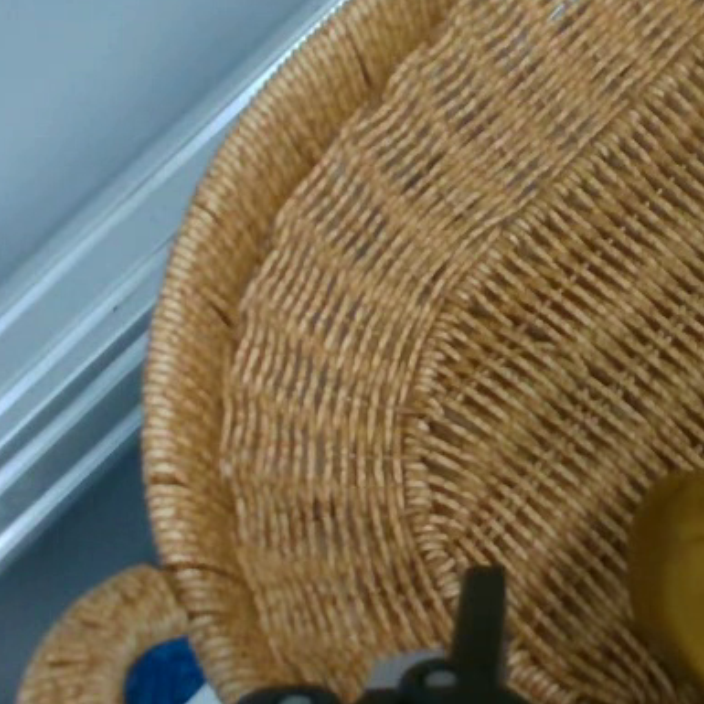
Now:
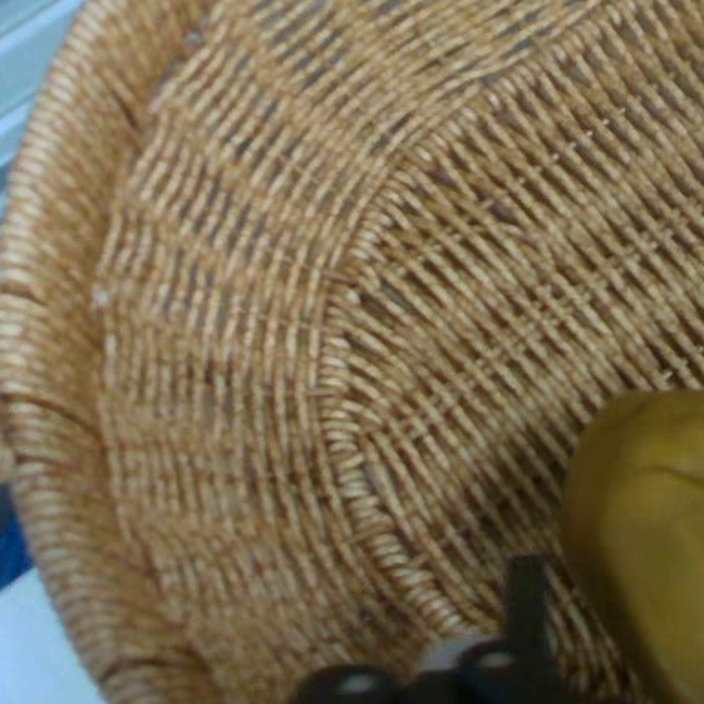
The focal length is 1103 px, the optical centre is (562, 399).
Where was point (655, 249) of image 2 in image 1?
[671, 343]
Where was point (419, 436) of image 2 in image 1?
[498, 535]
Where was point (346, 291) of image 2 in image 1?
[417, 422]
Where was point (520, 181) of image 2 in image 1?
[547, 304]
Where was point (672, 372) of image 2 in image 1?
[703, 446]
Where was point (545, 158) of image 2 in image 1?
[565, 280]
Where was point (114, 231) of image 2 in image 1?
[228, 413]
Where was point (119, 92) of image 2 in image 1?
[215, 302]
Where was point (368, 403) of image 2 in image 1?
[451, 514]
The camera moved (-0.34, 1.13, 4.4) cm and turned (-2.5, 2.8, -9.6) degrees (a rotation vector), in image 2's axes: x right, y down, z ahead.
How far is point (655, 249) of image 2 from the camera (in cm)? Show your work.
Same point in image 1: (671, 343)
Lens distortion: small
Without the rotation = (671, 343) rotated by (2.5, -2.8, 9.6) degrees = (629, 310)
Disparity in y = 310 - 249 = 61 px
Pixels from centre = 310 - 399 = -89 px
Depth = (focal length * move down - pixels from centre * move ahead) / disparity = (1103 * 1.13 - (-89) * 4.4) / 61 = (1246.39 - (-391.6)) / 61 = 1637.99 / 61 = 26.9 cm
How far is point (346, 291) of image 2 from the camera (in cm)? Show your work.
Same point in image 1: (417, 422)
Lens distortion: small
Without the rotation = (417, 422) rotated by (2.5, -2.8, 9.6) degrees = (364, 345)
Disparity in y = 345 - 291 = 54 px
Pixels from centre = 345 - 399 = -54 px
Depth = (focal length * move down - pixels from centre * move ahead) / disparity = (1103 * 1.13 - (-54) * 4.4) / 54 = (1246.39 - (-237.6)) / 54 = 1483.99 / 54 = 27.5 cm
